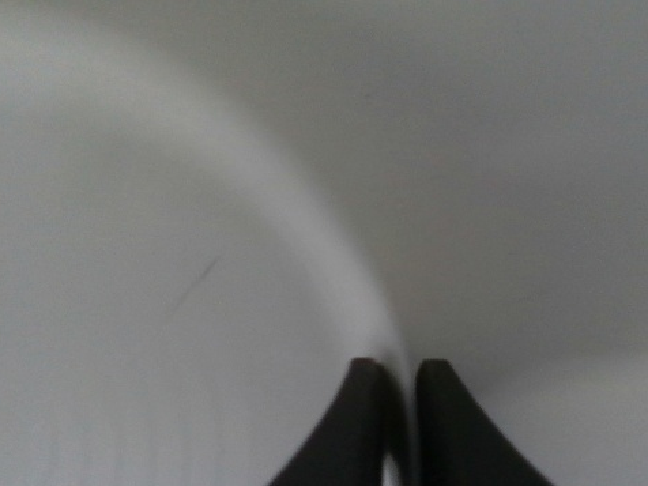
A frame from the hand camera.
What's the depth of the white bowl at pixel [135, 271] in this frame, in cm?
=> 13.6 cm from the camera.
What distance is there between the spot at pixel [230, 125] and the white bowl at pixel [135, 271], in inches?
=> approx 1.5 in
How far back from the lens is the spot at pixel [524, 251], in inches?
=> 4.8 in, roughly.
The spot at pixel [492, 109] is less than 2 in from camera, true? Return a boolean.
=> False
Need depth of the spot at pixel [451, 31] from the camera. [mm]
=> 125 mm from the camera.
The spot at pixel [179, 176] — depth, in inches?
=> Roughly 5.3 in from the viewpoint.
